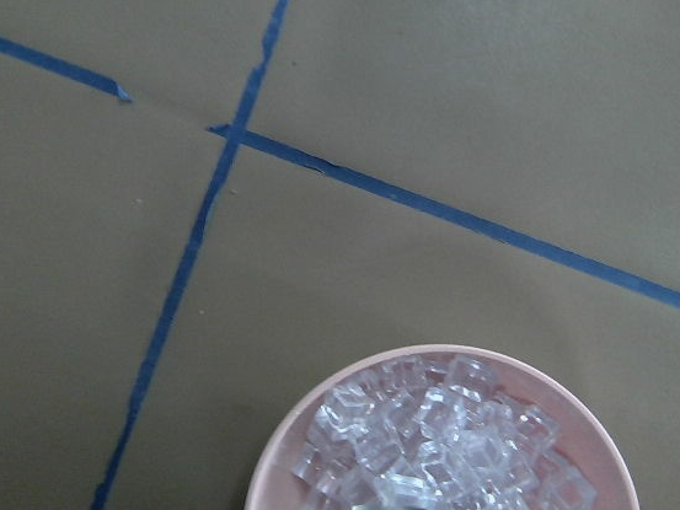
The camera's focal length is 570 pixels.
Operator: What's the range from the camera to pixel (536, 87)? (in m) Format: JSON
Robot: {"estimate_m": 0.380}
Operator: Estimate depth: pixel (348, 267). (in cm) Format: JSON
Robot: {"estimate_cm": 38.4}
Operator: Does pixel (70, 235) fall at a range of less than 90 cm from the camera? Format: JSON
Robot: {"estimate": true}
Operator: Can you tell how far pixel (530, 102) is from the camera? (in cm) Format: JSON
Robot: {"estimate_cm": 38.0}
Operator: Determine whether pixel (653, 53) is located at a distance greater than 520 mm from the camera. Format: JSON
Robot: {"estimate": false}
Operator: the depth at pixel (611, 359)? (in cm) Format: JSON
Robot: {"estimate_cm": 38.0}
